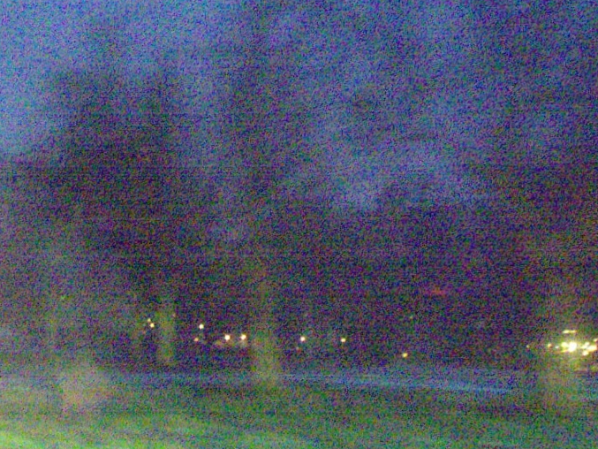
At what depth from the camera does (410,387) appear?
17.8 metres

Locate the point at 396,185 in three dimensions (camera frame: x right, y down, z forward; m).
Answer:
(1.42, -0.56, 14.18)

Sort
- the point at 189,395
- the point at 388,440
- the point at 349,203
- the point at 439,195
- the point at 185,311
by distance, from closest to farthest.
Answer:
1. the point at 388,440
2. the point at 349,203
3. the point at 439,195
4. the point at 189,395
5. the point at 185,311

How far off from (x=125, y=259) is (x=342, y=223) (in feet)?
55.8

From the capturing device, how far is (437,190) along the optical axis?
43.7ft

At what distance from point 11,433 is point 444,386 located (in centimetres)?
1072

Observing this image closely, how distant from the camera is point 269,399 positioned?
593 inches

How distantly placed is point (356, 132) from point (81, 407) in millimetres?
6146

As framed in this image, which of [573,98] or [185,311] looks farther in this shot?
[185,311]

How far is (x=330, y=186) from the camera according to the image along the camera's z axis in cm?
1481

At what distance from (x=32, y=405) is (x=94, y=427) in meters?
3.57

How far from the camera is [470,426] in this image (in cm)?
1177

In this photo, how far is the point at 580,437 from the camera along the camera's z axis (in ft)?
36.7

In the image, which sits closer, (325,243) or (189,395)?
(325,243)

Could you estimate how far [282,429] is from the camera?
11331 millimetres

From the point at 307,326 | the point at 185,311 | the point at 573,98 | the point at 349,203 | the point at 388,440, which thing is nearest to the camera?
the point at 388,440

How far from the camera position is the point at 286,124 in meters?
13.4

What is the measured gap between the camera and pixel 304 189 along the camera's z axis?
14989 millimetres

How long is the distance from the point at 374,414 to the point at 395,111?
4.42m

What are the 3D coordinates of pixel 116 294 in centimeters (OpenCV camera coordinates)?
(-645, 237, 3061)

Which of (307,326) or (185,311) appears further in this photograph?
(307,326)

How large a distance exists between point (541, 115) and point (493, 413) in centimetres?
414

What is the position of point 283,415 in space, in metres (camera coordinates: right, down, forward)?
(-0.23, 2.78, 13.26)
